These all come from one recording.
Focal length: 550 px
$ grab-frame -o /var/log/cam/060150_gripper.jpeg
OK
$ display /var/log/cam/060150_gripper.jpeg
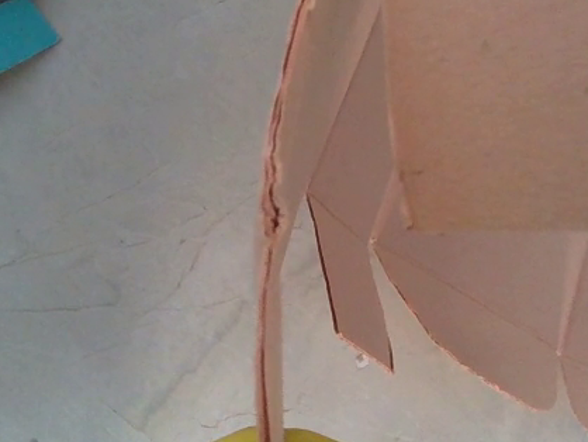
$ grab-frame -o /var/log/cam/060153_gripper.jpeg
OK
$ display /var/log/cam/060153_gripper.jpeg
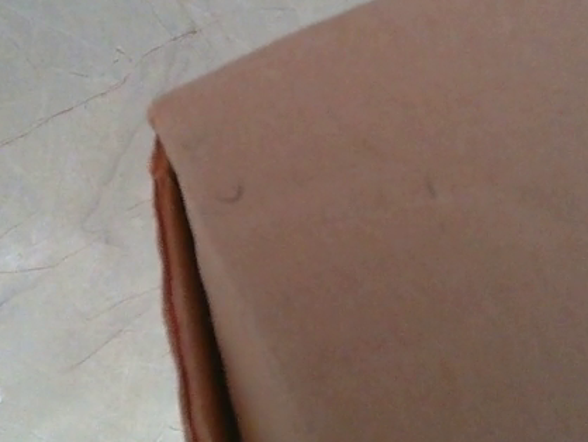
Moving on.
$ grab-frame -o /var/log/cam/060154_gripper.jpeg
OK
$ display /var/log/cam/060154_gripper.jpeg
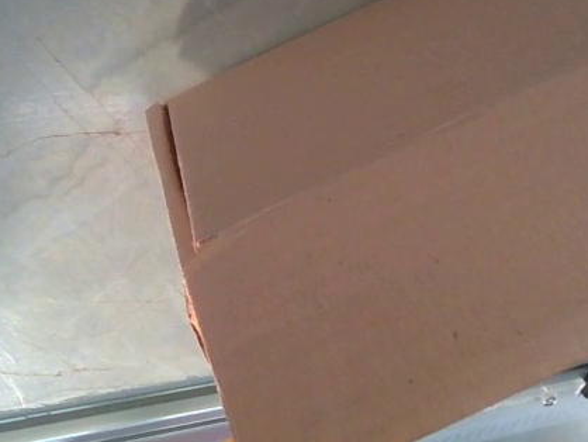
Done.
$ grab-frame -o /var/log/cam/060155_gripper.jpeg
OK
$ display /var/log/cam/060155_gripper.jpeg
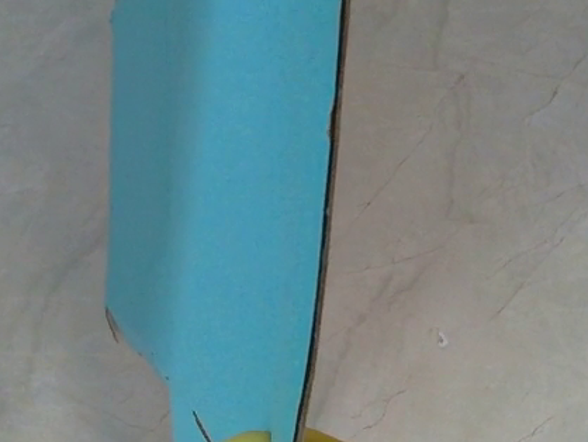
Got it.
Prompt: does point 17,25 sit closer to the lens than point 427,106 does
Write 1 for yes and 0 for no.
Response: 0

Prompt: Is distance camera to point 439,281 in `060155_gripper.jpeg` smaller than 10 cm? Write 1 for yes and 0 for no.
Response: 0

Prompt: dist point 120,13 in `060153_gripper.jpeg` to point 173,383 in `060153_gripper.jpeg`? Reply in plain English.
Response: Best guess: 17.8 cm.

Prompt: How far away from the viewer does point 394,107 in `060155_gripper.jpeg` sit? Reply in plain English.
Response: 35.2 cm, roughly.

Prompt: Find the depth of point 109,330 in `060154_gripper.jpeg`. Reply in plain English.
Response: Maybe 24.3 cm.

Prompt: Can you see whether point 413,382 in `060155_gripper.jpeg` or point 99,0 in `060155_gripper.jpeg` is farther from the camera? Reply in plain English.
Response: Point 99,0 in `060155_gripper.jpeg` sits farther back.

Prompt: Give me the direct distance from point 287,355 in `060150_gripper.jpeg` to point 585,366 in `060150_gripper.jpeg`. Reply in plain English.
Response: It's about 12.8 cm.

